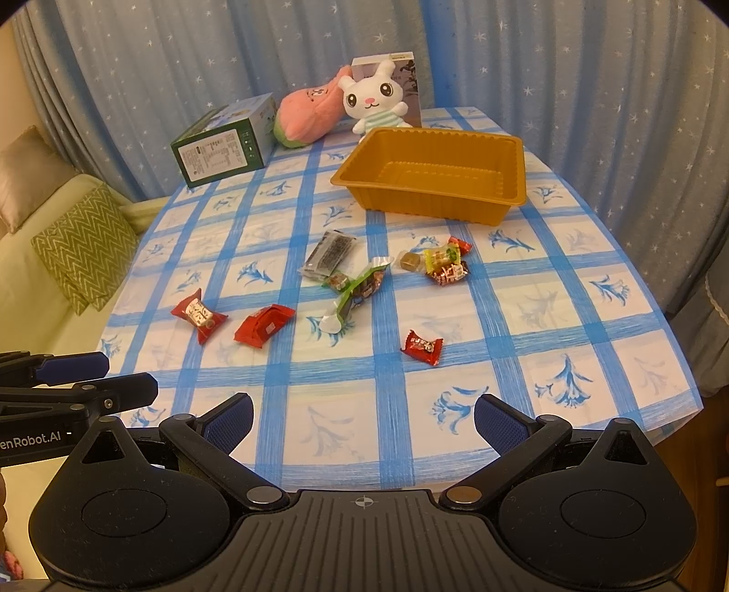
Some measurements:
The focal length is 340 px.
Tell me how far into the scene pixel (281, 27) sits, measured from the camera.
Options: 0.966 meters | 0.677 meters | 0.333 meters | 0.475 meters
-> 0.677 meters
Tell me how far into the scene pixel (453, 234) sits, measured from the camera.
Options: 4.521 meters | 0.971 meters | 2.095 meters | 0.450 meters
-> 0.450 meters
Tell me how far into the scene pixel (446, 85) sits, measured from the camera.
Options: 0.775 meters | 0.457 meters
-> 0.775 meters
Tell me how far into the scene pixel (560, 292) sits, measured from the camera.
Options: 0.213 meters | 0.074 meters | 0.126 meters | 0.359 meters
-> 0.359 meters
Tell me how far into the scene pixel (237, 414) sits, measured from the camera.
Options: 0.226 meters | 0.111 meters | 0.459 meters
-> 0.111 meters
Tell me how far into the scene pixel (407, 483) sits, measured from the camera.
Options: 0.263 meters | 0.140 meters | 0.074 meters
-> 0.263 meters
